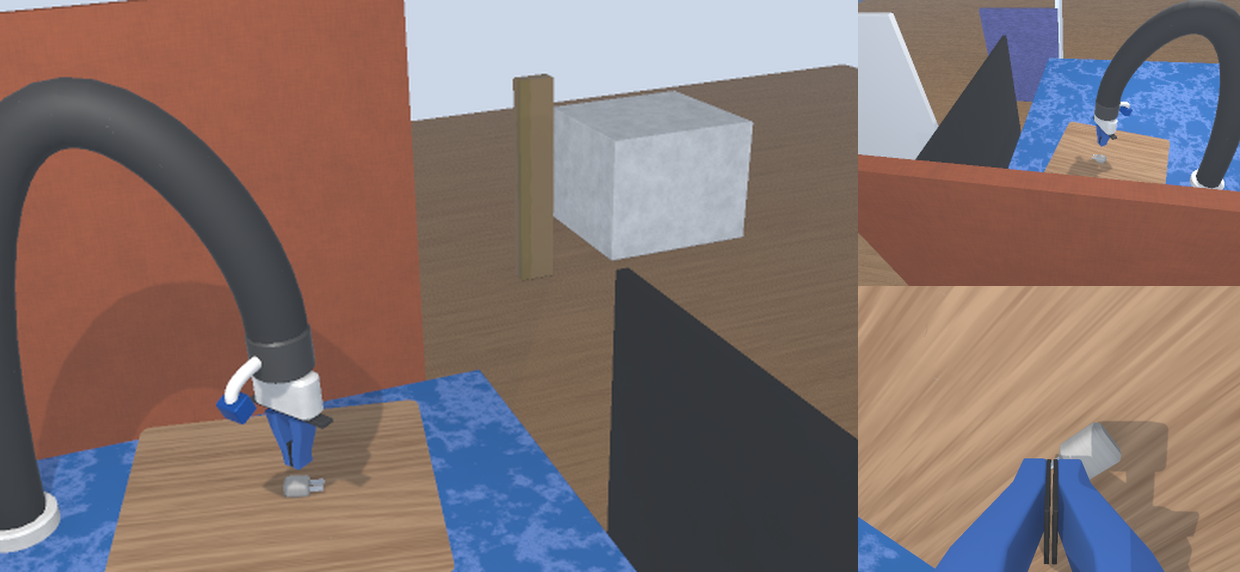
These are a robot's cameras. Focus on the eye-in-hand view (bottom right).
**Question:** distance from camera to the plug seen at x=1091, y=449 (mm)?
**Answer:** It's about 151 millimeters away.

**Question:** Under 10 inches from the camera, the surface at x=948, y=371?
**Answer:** yes

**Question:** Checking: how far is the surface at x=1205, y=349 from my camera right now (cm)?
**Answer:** Depth: 14.4 centimeters.

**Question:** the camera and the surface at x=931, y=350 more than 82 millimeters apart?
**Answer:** yes

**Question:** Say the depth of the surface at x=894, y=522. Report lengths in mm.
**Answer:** 204 millimeters.

